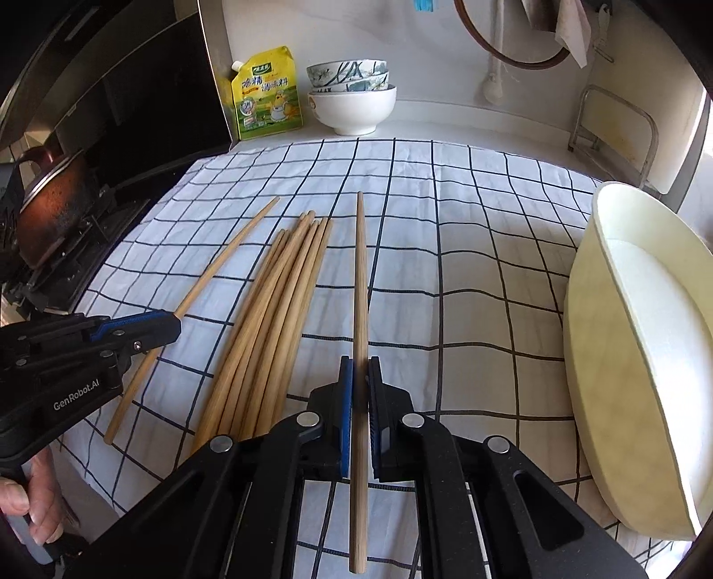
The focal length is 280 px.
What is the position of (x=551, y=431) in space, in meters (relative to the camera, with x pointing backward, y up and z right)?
(-0.114, -0.071, 0.109)

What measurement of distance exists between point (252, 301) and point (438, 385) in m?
0.129

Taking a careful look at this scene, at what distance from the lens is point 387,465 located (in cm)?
6.7

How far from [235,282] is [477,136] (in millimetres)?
435

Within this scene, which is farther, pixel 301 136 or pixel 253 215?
pixel 301 136

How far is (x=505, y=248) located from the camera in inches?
7.80

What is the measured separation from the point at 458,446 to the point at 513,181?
0.309 m

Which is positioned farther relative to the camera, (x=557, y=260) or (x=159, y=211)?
(x=159, y=211)

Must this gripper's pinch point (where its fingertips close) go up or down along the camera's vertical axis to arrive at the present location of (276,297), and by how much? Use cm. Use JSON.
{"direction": "up", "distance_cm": 4.1}

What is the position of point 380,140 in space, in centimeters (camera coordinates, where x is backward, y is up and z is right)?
(-30.6, 21.1, 2.9)

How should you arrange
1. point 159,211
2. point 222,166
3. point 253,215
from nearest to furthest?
1. point 253,215
2. point 159,211
3. point 222,166

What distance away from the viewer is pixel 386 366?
14.9 cm

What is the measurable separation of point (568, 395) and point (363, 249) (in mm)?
163

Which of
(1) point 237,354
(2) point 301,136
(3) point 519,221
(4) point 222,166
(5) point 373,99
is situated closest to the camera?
(1) point 237,354

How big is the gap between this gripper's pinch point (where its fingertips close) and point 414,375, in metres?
0.033

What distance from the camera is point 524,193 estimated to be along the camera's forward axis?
0.827 ft

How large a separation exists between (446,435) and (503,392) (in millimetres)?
79

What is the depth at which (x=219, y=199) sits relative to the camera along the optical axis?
0.280 meters

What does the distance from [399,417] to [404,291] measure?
105mm

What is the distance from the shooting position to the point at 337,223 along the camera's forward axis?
0.228m

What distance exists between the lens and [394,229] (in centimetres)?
21.7

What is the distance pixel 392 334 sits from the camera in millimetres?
160

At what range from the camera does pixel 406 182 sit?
26.3 centimetres

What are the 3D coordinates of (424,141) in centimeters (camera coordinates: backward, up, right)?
(-29.4, 20.4, 8.4)

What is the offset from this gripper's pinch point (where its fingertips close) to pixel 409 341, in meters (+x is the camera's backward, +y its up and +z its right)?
(-0.027, 0.015, 0.029)

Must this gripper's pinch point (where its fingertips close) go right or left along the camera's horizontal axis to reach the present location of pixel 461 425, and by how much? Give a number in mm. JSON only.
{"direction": "right", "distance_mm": 50}

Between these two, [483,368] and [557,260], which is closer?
[483,368]
